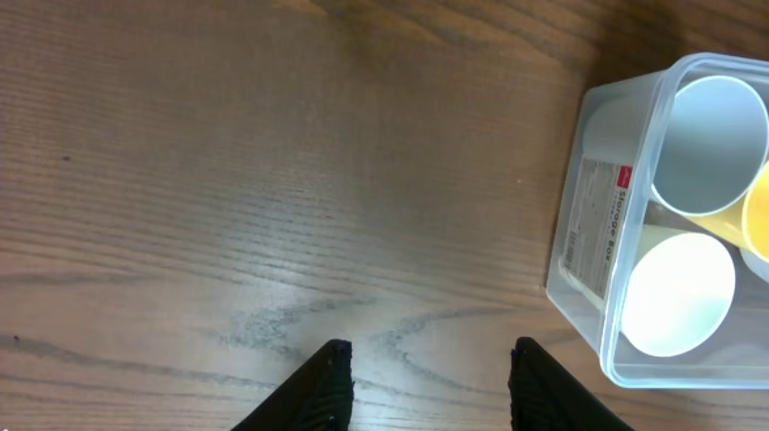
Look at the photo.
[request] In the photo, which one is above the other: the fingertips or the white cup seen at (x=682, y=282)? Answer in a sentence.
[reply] The white cup seen at (x=682, y=282) appears above the fingertips in the photo.
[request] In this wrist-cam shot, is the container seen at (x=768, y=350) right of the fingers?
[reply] Yes.
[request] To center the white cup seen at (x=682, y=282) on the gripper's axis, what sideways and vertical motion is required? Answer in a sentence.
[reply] Move the gripper 15.2 centimetres to the right and 7.5 centimetres down.
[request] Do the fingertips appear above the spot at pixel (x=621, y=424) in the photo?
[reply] Yes.
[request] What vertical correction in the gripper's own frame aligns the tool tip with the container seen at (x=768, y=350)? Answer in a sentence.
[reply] You'd move 21.7 centimetres down.
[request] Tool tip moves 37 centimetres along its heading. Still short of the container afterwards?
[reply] No.
